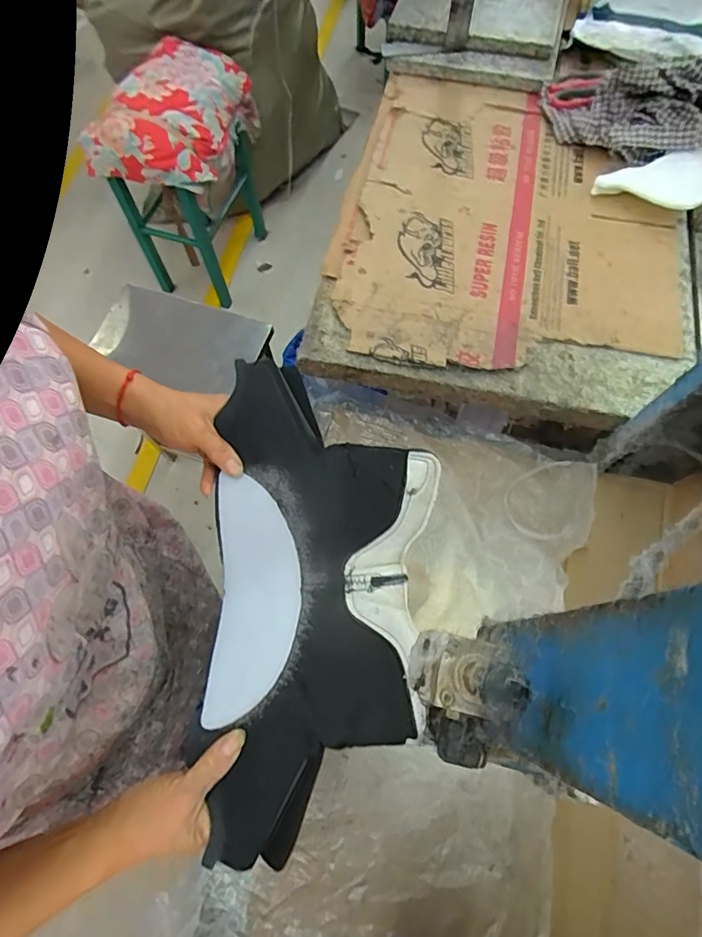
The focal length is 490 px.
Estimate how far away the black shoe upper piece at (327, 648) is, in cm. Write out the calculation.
Edge pixels: (292, 369), (243, 872)
Real size ≈ 41.8 cm
Size in the image = √((292 − 243)² + (872 − 369)²) = 505 px
Distance = focal length × real size ÷ size in the image = 490 × 41.8 ÷ 505 = 40.6 cm
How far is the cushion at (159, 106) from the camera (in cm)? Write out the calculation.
Edge pixels: (223, 53), (128, 181)
Real size ≈ 40.1 cm
Size in the image = √((223 − 128)² + (181 − 53)²) = 159 px
Distance = focal length × real size ÷ size in the image = 490 × 40.1 ÷ 159 = 123.6 cm
